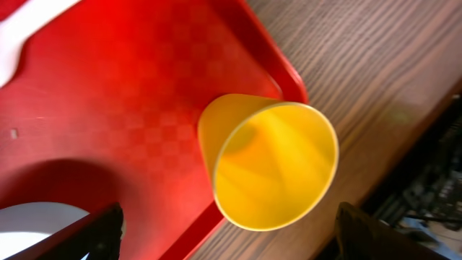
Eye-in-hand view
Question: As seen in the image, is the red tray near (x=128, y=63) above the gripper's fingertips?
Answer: yes

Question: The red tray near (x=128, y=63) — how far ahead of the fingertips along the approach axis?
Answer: 9.3 centimeters

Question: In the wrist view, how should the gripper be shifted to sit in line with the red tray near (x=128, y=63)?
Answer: left: 7.0 centimeters and up: 4.3 centimeters

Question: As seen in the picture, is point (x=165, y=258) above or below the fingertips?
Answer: below

